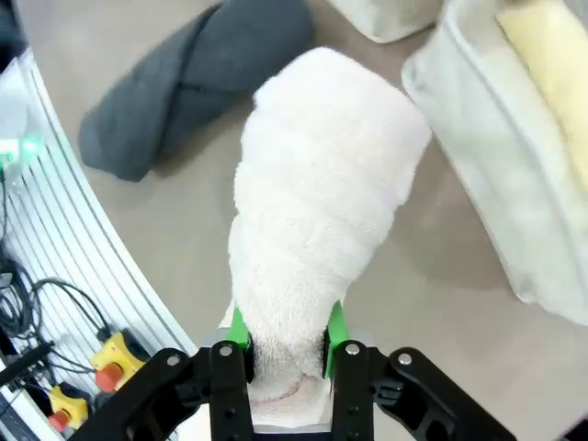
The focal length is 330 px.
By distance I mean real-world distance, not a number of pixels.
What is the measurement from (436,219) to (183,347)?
0.425m

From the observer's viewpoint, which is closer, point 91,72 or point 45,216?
point 91,72

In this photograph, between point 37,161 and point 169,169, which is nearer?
point 169,169

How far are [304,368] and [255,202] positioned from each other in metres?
0.067

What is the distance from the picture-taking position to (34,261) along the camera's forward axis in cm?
49.0

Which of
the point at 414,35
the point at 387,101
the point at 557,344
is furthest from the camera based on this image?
the point at 557,344

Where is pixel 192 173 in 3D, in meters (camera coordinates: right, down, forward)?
(-0.099, -0.052, 0.306)

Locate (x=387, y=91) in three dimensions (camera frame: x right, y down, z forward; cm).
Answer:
(3.3, -4.9, 11.0)

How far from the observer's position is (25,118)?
44.7cm

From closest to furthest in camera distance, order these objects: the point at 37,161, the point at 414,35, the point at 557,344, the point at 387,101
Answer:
the point at 387,101 < the point at 414,35 < the point at 557,344 < the point at 37,161

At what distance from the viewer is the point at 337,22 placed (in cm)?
27.9

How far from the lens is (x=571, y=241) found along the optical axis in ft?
0.563

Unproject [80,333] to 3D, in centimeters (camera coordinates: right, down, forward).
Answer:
(-39.6, 19.7, 49.9)

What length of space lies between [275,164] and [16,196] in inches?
25.45

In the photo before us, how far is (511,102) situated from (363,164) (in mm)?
135

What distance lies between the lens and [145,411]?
0.251 feet

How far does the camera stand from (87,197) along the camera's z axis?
0.468 meters

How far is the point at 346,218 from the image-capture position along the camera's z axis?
0.112m

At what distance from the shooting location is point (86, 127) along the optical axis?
0.761ft

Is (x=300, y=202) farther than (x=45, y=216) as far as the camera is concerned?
No

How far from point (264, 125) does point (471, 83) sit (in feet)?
0.498

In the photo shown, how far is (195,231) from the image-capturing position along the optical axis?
0.313 m

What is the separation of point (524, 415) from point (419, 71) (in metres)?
0.457
